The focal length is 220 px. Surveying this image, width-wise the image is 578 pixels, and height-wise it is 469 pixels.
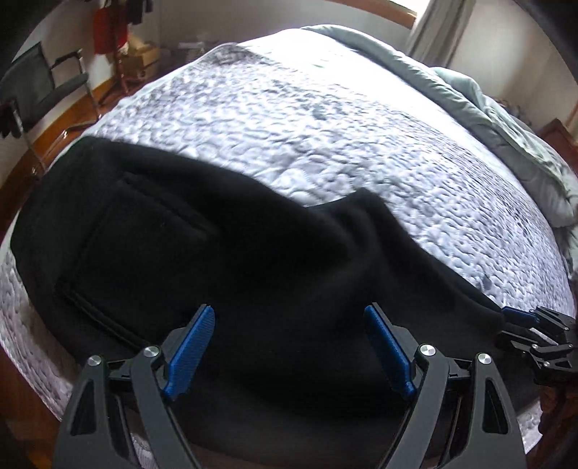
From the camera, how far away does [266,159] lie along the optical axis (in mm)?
239

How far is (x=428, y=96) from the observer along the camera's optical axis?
0.717 m

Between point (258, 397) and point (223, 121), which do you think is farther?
point (223, 121)

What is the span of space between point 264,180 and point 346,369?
187 millimetres

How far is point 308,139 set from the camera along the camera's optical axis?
0.273 meters

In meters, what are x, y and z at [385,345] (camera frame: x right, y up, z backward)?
(0.043, -0.045, -0.086)

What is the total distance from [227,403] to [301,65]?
72.5 centimetres

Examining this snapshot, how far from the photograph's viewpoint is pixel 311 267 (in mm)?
147

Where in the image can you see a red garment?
(107, 31)

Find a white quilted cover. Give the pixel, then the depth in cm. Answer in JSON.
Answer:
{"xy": [325, 119], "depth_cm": 31.5}

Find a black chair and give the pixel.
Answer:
(40, 90)

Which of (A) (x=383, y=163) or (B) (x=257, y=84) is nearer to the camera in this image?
(A) (x=383, y=163)

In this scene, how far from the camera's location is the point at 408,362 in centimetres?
6.8

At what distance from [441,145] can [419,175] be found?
0.242m

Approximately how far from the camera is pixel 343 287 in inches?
5.56

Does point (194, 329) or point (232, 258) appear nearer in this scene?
point (194, 329)

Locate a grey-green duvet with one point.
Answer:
(506, 119)

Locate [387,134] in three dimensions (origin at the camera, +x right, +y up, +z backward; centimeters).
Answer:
(18.2, 20.4, -34.4)

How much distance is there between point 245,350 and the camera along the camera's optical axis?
0.398 ft

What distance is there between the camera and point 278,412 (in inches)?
4.25

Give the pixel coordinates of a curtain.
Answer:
[440, 28]

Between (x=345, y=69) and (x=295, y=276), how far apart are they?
2.587 ft
